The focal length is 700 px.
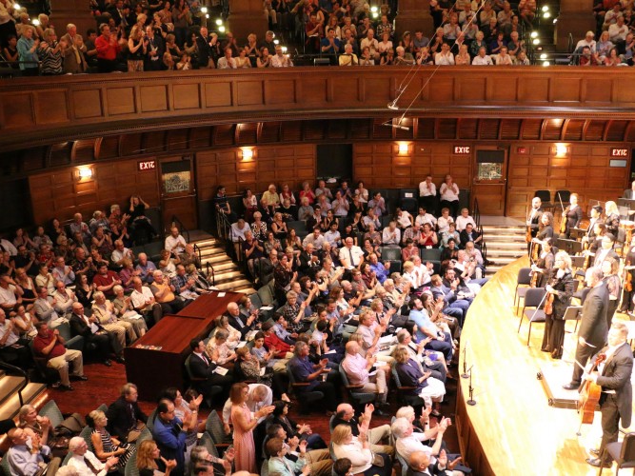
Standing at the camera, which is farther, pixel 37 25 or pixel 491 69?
pixel 491 69

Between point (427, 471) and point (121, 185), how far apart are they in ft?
32.0

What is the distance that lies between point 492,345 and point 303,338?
106 inches

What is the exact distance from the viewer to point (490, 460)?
7.09 metres

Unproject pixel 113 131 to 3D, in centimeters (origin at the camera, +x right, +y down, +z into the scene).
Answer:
(-367, -191, 1265)

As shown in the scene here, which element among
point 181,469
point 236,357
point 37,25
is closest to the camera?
point 181,469

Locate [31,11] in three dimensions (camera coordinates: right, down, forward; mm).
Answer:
(-5498, -4353, 13533)

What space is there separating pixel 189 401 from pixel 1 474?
196 cm

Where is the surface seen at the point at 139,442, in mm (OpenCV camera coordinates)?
(-1760, 2019, 6937)

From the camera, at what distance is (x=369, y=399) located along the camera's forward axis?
28.3ft

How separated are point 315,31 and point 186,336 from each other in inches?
339

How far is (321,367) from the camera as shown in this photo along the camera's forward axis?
882cm

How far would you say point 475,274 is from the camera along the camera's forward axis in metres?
13.1

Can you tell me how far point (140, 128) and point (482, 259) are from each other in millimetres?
6985

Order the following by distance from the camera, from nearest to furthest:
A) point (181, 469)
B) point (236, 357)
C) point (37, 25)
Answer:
1. point (181, 469)
2. point (236, 357)
3. point (37, 25)

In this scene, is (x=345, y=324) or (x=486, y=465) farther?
(x=345, y=324)

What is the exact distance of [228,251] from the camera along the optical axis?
47.4 feet

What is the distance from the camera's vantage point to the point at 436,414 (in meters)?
8.92

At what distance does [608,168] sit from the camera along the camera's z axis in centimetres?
1660

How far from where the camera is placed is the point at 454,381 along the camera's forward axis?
32.9 ft

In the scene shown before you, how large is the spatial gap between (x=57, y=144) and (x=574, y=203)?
30.3 ft

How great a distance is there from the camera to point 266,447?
6.67 meters

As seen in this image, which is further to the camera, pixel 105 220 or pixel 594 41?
pixel 594 41
